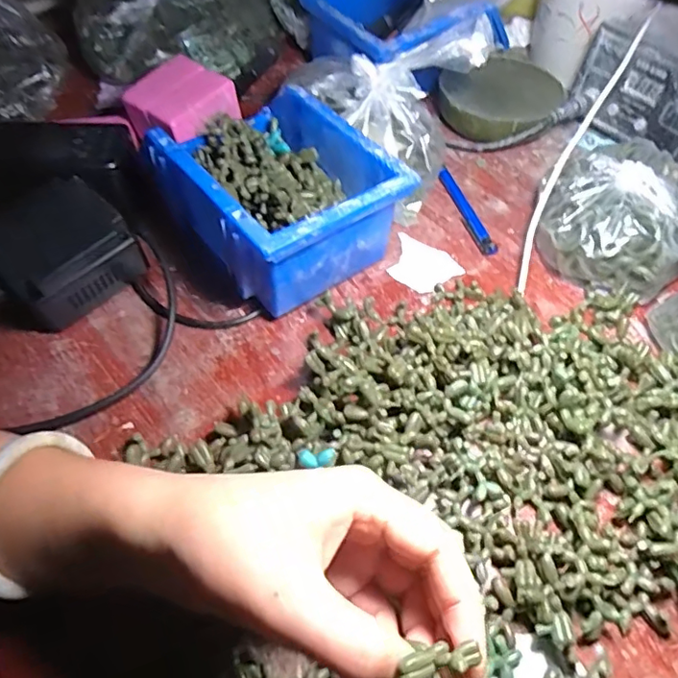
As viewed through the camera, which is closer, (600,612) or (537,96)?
(600,612)

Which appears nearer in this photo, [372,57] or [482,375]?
[482,375]

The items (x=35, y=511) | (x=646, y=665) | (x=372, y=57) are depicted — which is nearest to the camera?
(x=35, y=511)

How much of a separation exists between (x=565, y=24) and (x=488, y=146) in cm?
15.0

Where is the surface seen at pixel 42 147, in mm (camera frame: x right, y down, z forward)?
(-221, -144, 412)

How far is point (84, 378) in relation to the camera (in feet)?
1.159

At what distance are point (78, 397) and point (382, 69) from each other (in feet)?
1.040

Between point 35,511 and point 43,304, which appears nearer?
point 35,511

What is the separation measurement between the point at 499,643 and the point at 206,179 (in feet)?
0.954

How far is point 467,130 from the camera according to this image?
479 millimetres

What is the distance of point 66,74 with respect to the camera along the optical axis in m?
0.531

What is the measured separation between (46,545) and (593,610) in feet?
0.822

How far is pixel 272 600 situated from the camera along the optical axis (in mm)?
192

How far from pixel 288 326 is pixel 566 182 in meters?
0.232

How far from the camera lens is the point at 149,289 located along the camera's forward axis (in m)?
0.394

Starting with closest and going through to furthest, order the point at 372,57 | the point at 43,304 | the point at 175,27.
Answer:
the point at 43,304
the point at 372,57
the point at 175,27

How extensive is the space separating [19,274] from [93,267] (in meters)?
0.041

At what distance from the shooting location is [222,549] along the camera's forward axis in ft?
0.666

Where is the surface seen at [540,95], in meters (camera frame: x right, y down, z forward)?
(0.180, -0.218, 0.475)

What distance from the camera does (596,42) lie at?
452mm

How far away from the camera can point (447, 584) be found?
0.218m

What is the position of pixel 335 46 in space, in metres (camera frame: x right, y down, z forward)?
(-0.003, -0.272, 0.496)

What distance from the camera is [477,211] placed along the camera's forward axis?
449 millimetres
